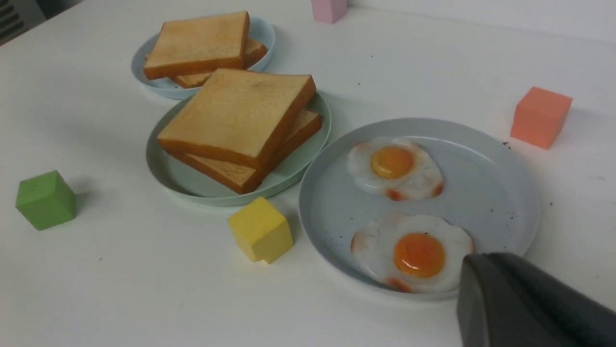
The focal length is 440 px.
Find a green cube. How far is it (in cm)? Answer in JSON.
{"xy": [45, 195], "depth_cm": 38.9}
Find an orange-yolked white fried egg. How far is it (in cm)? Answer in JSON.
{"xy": [409, 248], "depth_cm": 32.8}
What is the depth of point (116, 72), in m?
0.592
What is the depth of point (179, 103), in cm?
48.3
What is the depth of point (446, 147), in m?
0.408
